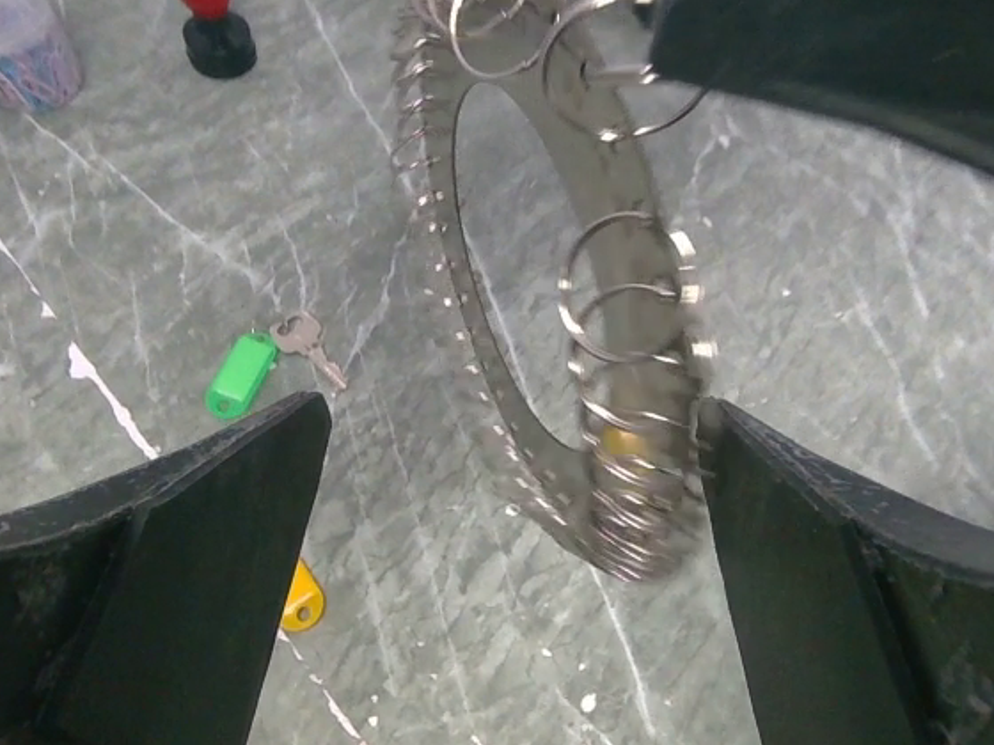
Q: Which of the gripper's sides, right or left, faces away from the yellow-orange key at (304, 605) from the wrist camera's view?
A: right
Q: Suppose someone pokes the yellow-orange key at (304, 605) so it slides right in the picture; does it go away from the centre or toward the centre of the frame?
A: toward the centre
